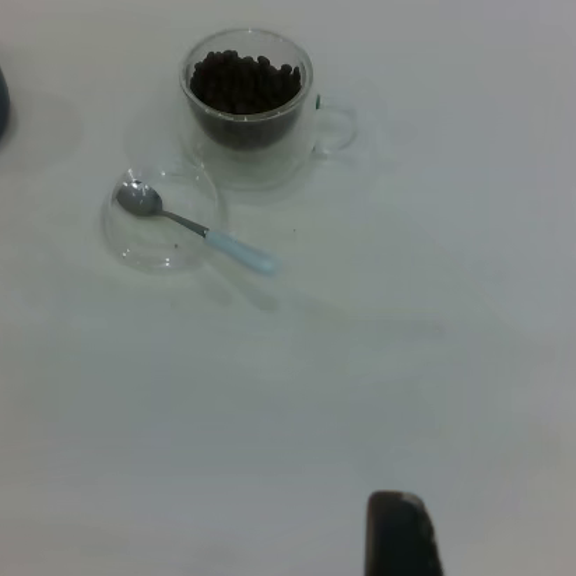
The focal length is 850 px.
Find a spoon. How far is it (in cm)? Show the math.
Pixel: (134, 195)
Opposite edges: (117, 188), (277, 268)
Apparent size = √((277 − 117)² + (268 − 188)²) = 179 px
Physical size ≈ 12.7 cm
Depth = focal length × physical size ÷ apparent size = 850 × 12.7 ÷ 179 = 60.3 cm
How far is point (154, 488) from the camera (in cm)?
48.3
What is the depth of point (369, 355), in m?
0.531
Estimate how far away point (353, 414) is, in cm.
50.9
